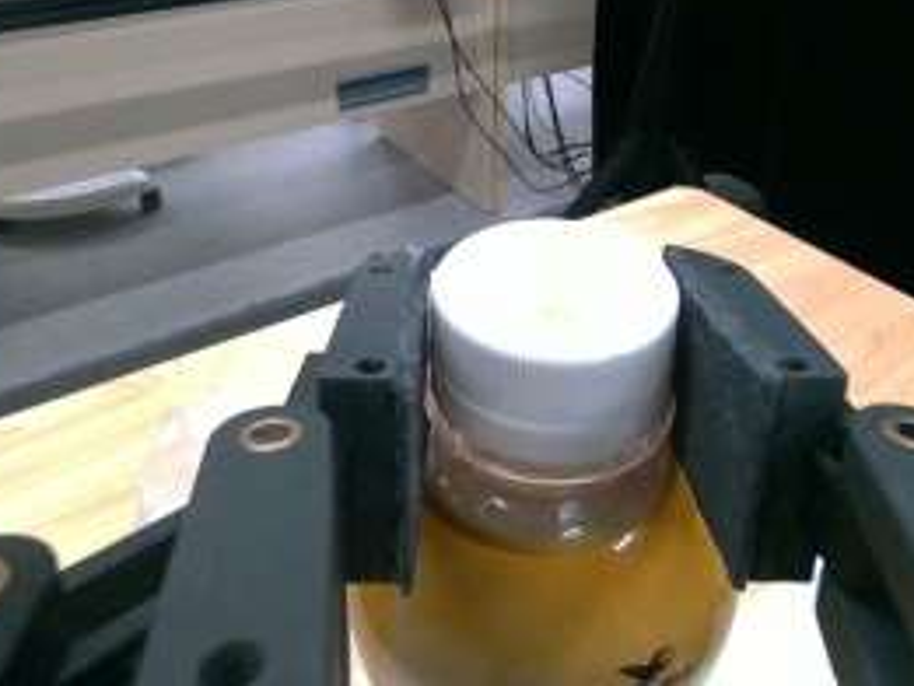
**Question:** Can the hand, opened 50 millimetres, get around the white cap? (Y/N)
**Answer:** Y

**Question:** what is distance between the bottle at 572,589 and the white cap at 551,288
(in mm) Number only.
**Answer:** 36

**Question:** Looking at this photo, what's the depth of the white cap? (in mm) Number only.
**Answer:** 94

